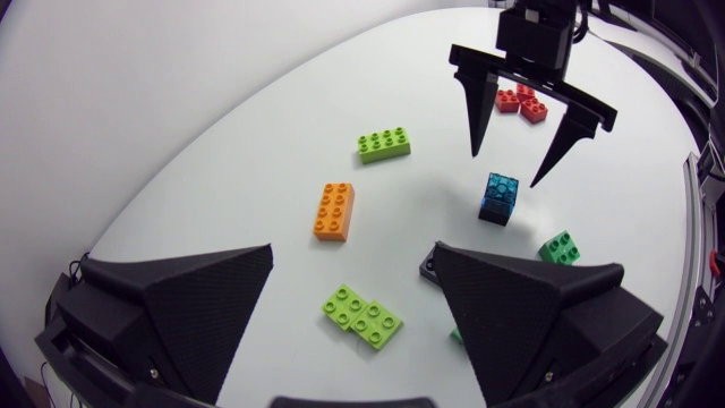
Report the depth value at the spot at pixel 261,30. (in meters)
The spot at pixel 261,30 sits 0.509 meters from the camera.
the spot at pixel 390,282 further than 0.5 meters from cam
No
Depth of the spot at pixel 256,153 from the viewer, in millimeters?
Relative to the camera, the spot at pixel 256,153 sits at a depth of 408 millimeters.
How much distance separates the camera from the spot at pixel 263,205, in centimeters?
The spot at pixel 263,205 has a depth from the camera of 32.9 centimeters.
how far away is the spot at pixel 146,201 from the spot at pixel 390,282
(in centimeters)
Taking depth into account, the spot at pixel 390,282 and the spot at pixel 146,201 are 53.4 centimeters apart.
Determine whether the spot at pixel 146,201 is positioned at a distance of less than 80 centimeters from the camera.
Yes
